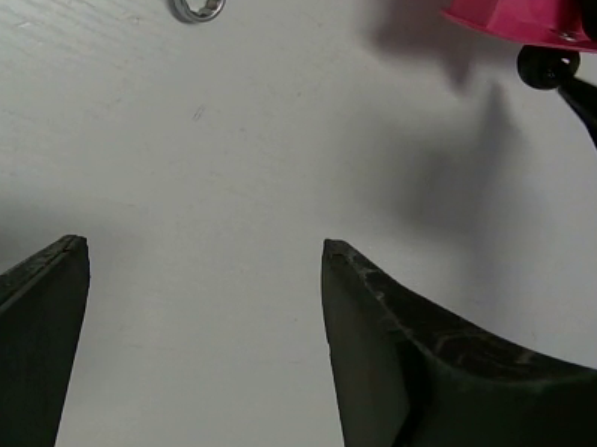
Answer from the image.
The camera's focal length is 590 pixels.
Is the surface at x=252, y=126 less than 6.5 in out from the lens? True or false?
False.
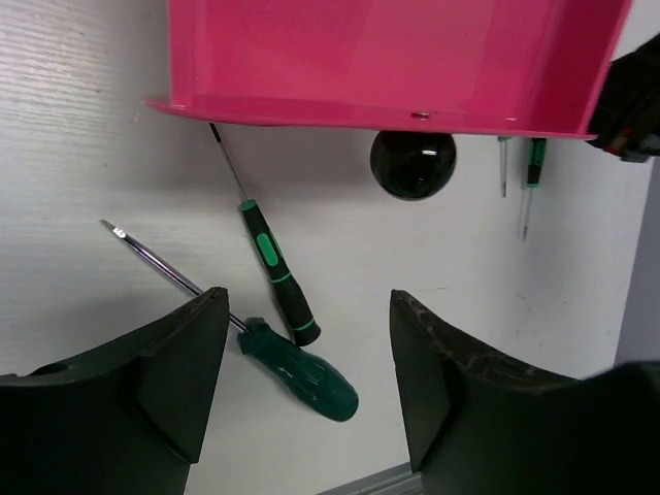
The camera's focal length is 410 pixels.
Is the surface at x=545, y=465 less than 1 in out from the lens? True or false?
False.
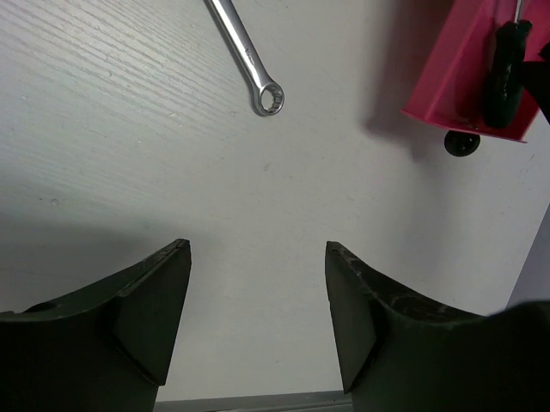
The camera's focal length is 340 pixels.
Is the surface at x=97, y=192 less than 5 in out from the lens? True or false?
False.
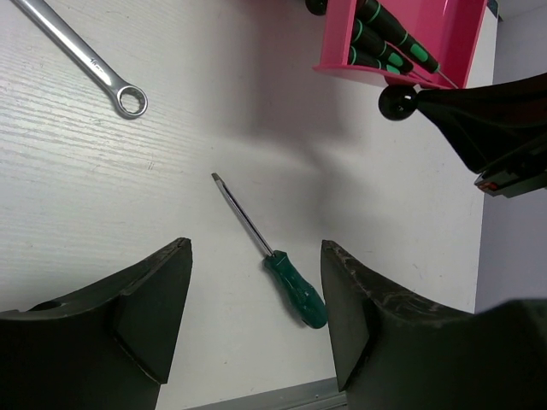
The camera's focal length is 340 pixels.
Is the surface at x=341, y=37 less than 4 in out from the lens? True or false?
False.
